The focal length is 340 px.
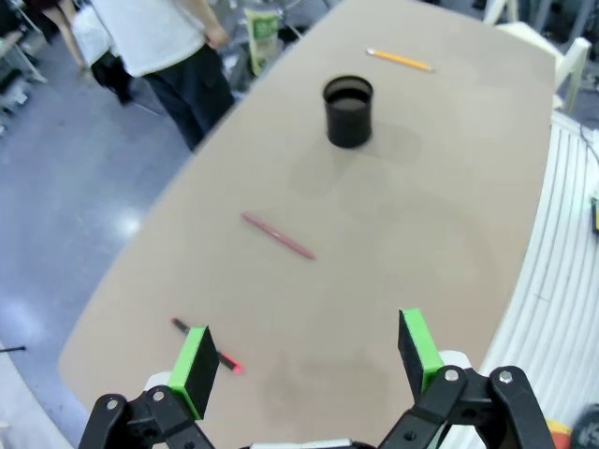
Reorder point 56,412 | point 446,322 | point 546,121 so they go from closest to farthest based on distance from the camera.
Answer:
point 446,322 < point 546,121 < point 56,412

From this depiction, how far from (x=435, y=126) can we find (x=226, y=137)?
0.40m

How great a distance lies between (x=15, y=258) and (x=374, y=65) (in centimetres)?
252.3

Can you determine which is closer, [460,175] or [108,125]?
[460,175]

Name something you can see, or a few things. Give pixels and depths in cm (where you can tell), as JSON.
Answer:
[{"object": "orange-yellow pencil", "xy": [401, 60], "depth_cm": 64.4}, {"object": "black mesh pen holder", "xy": [348, 111]}]

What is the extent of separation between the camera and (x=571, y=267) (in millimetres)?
549

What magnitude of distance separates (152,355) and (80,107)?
279.4 cm

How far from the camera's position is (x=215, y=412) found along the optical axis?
431 mm

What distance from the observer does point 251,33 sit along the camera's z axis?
5.649ft

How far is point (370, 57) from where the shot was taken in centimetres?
66.5

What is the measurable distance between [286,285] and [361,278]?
0.11 metres

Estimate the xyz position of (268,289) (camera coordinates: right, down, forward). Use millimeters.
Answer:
(-48, 82, 495)

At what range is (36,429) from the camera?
1.29 m

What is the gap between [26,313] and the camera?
1.61 m

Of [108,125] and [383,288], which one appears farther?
[108,125]

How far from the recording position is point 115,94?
7.454 ft

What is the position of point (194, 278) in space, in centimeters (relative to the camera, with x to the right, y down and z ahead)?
(-16.9, 7.1, 51.9)

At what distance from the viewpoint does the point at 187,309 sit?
50.0 cm
